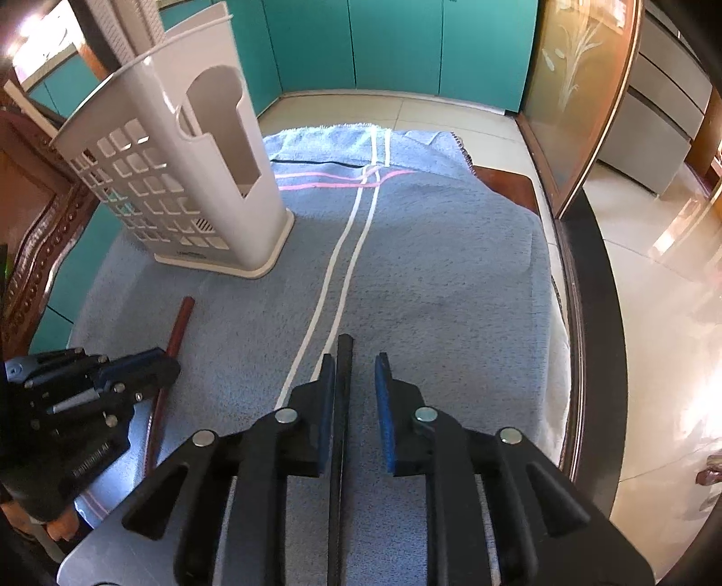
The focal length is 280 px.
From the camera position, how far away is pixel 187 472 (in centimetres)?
4.9

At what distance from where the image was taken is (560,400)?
0.13 meters

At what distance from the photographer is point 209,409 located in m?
0.14

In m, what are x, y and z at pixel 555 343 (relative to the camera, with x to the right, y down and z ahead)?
(0.123, 0.032, 0.138)

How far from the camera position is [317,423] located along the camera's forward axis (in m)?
0.08

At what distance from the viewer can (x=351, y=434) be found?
5.21 inches

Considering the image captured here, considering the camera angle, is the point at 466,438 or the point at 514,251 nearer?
the point at 466,438

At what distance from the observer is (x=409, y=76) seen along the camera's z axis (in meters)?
1.06

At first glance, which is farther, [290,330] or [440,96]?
[440,96]

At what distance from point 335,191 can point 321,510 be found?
22.3 cm

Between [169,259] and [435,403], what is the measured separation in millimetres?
234

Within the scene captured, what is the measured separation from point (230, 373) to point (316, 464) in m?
0.11

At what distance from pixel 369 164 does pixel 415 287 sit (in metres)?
0.12

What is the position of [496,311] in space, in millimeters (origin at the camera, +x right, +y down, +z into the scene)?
(81, 11, 147)

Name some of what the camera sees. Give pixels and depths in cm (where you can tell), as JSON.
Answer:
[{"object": "towel", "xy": [451, 271], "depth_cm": 16.0}, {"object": "black chopstick", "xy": [345, 361], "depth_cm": 14.6}, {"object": "holder", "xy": [181, 180], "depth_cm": 10.8}, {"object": "carved wooden chair", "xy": [36, 235]}]

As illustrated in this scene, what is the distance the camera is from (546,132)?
0.78 m

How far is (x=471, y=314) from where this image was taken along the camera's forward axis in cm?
14.9

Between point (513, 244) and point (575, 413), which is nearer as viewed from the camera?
point (513, 244)
